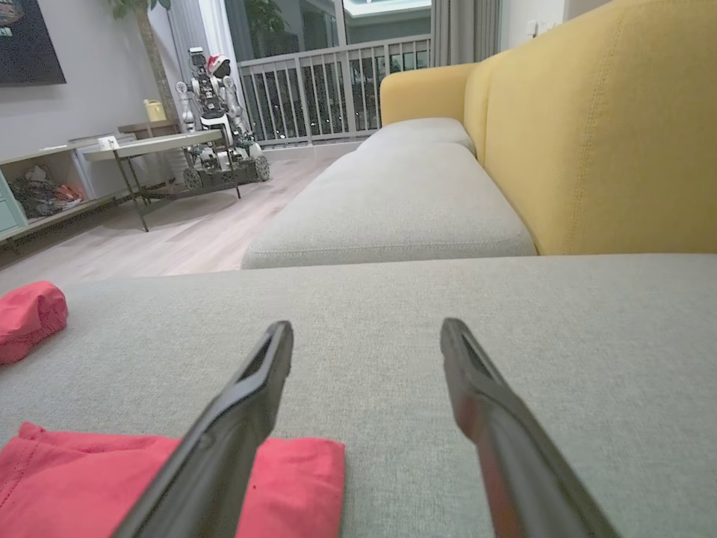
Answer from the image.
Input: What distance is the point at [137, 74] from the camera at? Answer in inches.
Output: Roughly 124.8 in.
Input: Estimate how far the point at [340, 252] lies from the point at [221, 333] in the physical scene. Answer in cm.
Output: About 33.9 cm, straight-line.
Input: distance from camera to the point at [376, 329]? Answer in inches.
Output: The camera is 12.9 in from the point at [376, 329].
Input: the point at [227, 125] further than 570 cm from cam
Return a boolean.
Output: False
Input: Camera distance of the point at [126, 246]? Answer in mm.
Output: Its depth is about 1934 mm.
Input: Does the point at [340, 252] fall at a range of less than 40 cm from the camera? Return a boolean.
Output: False
